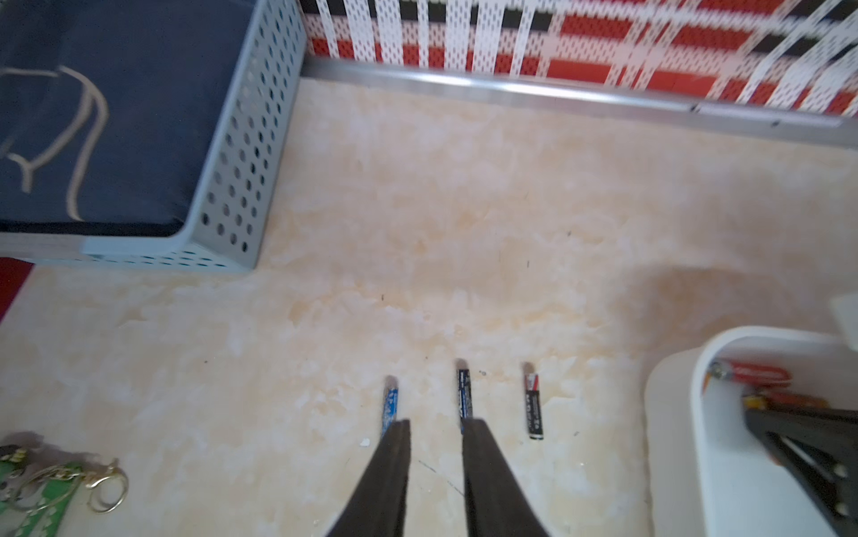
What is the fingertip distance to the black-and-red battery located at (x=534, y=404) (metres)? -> 0.157m in a straight line.
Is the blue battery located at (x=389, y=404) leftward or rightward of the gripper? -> Left, judging by the image.
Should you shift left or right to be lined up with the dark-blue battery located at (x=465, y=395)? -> Right.
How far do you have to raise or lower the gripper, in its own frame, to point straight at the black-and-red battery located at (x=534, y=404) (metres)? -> Move the gripper 0.100m down.
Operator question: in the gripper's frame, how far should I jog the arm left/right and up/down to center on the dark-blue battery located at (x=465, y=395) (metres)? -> It's 0.024m right and 0.096m down in the gripper's frame.
